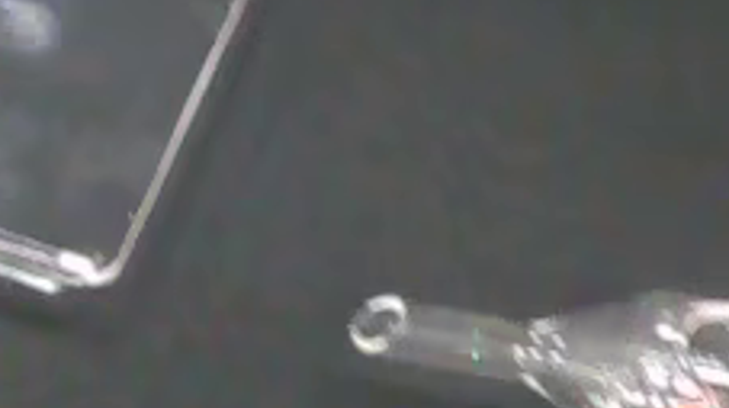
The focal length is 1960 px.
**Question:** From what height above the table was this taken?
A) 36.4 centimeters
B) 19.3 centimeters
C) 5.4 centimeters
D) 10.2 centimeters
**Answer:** A) 36.4 centimeters

